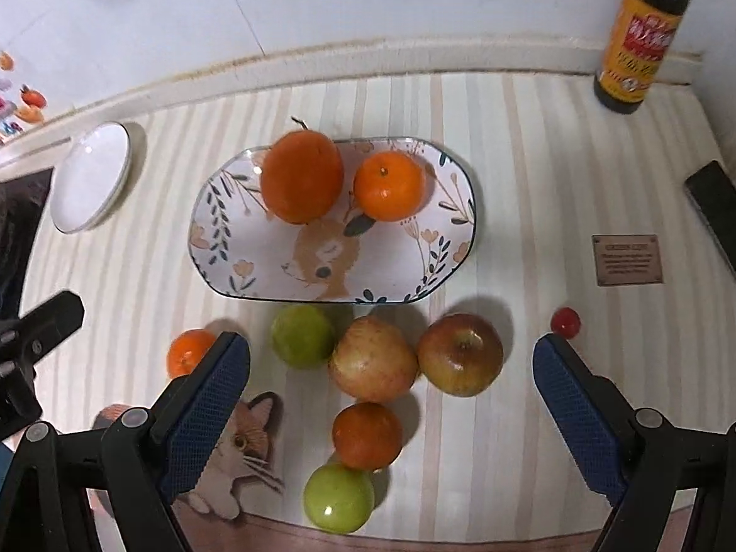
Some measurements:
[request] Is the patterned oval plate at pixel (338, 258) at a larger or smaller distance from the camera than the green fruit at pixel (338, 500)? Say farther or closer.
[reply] Farther.
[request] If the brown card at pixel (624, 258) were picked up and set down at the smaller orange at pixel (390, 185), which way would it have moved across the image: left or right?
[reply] Left.
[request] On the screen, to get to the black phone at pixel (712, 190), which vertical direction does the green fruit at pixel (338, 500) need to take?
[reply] Up.
